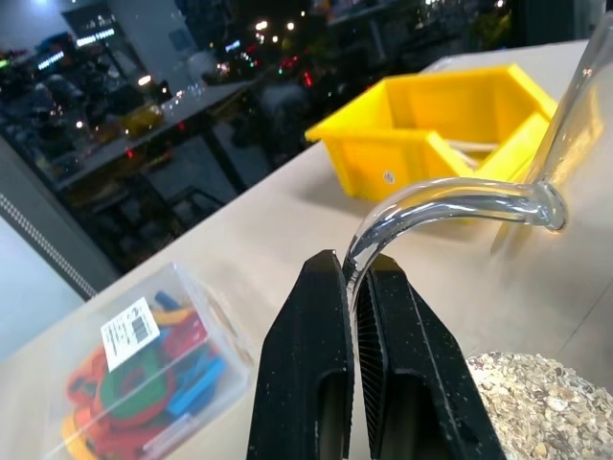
Checking: how far is pixel x=550, y=385 from pixel x=431, y=142 in mm?
About 156 mm
Give me the depth of pixel x=550, y=385. (Unit: mm)
About 163 mm
I need to know which of pixel x=521, y=121 and pixel x=309, y=334 is farther from the camera.
Pixel x=521, y=121
pixel x=410, y=208 further than 100 mm from cam
No
Not the pixel distance, the real one: how far is pixel x=309, y=334 from pixel x=521, y=121 in mm?
About 317 mm
Which of pixel x=431, y=142 or pixel x=106, y=383 is the shorter distance from the camera?
Pixel x=106, y=383
Give me the range from the camera to pixel x=169, y=363. (Unit: mm)
About 209 mm
